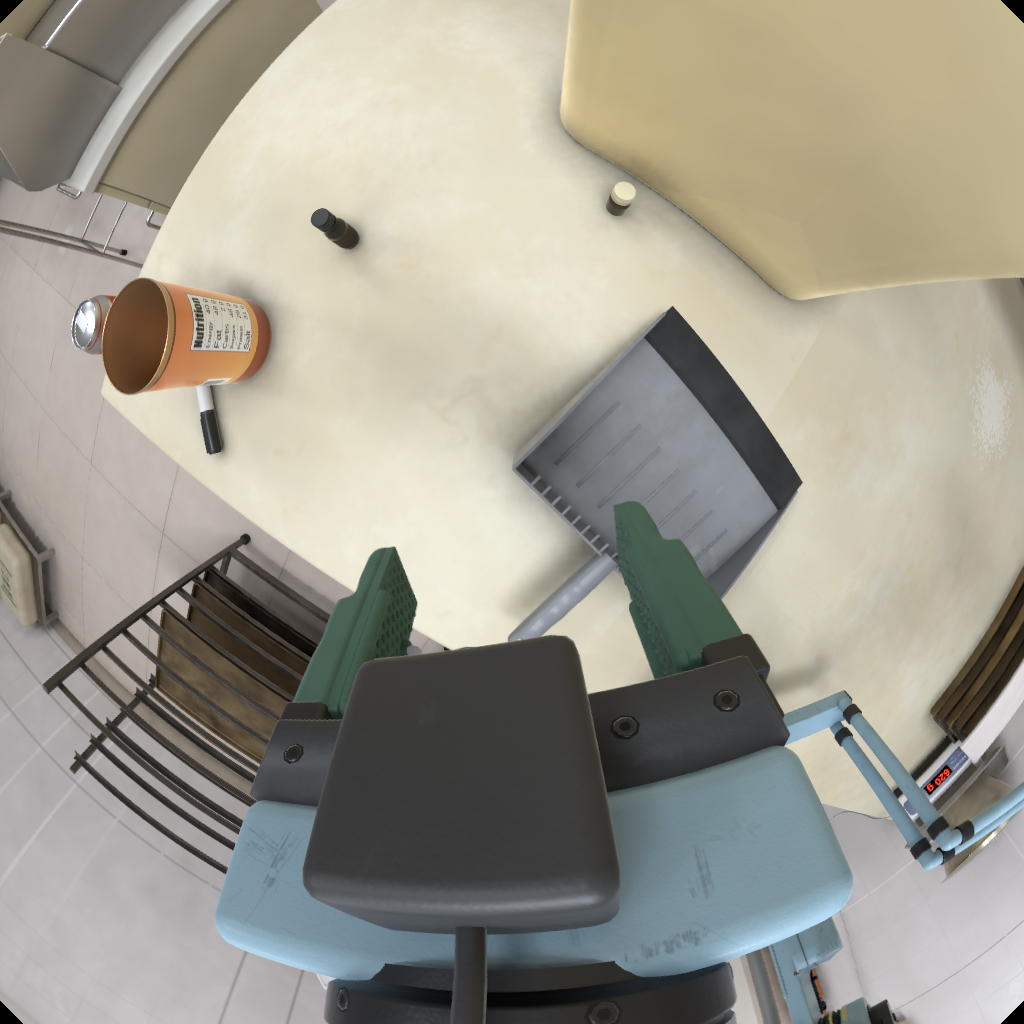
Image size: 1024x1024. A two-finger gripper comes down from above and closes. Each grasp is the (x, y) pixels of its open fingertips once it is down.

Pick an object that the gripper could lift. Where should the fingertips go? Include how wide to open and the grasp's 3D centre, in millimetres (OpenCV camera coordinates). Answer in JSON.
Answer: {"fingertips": [[321, 247], [351, 211]], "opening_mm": 42, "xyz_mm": [-156, -252, 299]}

